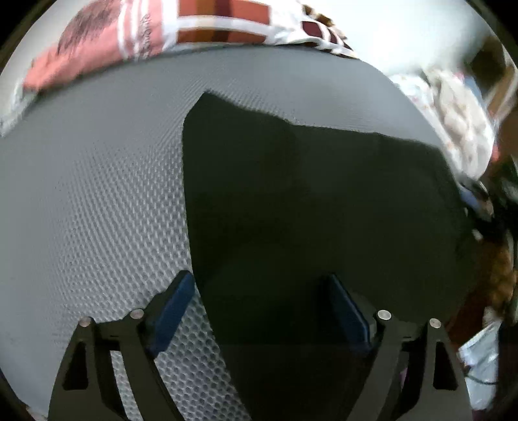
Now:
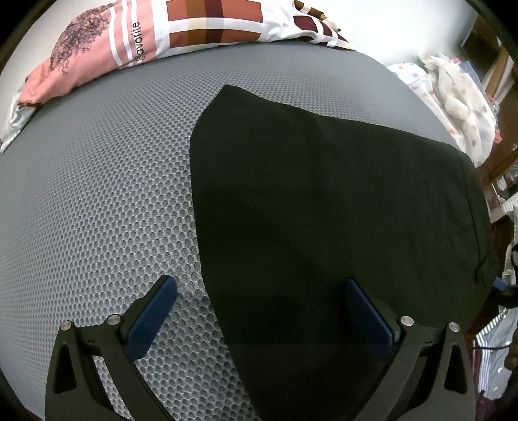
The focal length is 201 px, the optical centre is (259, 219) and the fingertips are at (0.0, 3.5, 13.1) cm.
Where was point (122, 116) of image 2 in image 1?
[123, 112]
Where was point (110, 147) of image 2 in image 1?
[110, 142]
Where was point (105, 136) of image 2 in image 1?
[106, 131]
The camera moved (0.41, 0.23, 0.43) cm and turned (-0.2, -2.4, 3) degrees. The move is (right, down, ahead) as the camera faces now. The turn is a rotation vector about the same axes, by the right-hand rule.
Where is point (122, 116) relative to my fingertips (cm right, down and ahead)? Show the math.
In image 1: (123, 112)
Lens distortion: too large to triangulate
Estimated depth ≈ 16.1 cm
Right of the camera ≈ -15.1 cm
Down from the camera ≈ -11.3 cm
From the fingertips = (right, down, depth) − fingertips = (-15.1, -11.3, 16.1) − (0.0, 3.5, 13.1) = (-15.1, -14.8, 3.0) cm
Is that point where the fingertips would close? no
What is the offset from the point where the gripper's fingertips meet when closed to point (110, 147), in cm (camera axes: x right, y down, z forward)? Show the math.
In image 1: (110, 142)
Lens distortion: too large to triangulate
Estimated depth ≈ 14.3 cm
Right of the camera ≈ -14.2 cm
Down from the camera ≈ -6.8 cm
From the fingertips = (right, down, depth) − fingertips = (-14.2, -6.8, 14.3) − (0.0, 3.5, 13.1) = (-14.2, -10.3, 1.2) cm
Is that point where the fingertips would close? no
